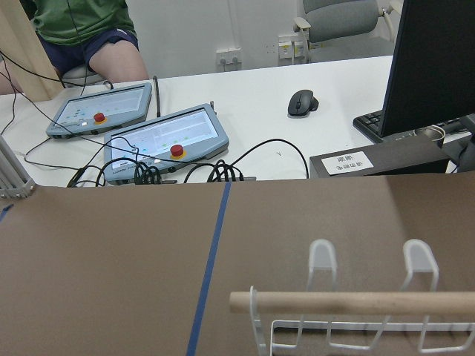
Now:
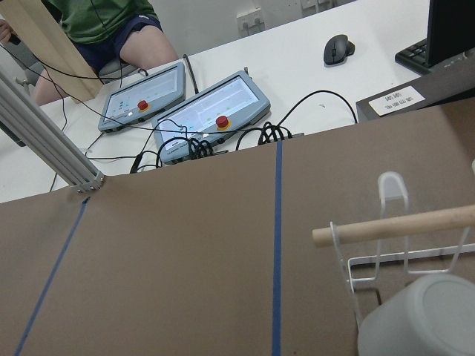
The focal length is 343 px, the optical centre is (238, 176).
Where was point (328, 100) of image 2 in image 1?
[285, 149]
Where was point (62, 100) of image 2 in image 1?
[15, 95]
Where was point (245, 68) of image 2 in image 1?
[211, 102]
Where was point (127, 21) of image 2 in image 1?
[103, 31]
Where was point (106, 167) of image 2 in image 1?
[43, 175]
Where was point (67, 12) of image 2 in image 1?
[42, 9]
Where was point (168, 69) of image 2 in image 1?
[135, 87]
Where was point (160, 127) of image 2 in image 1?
[112, 143]
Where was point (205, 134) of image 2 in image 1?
[157, 160]
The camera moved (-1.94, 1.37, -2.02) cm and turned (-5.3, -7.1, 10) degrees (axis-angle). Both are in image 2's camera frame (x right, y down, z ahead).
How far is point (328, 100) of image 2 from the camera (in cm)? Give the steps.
Match in image 1: (285, 149)
Lens distortion: small
With the camera's turn undone = (285, 149) rotated by (5.3, 7.1, -10) degrees = (321, 104)
Shift in x = 321 - 328 = -7 px, too small to triangulate
Depth by eye: about 78.5 cm
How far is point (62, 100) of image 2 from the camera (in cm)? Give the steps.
Match in image 1: (15, 95)
Lens distortion: small
With the camera's turn undone = (15, 95) rotated by (5.3, 7.1, -10) degrees = (55, 103)
Shift in x = 55 - 62 = -7 px, too small to triangulate
Depth by eye: about 140.5 cm
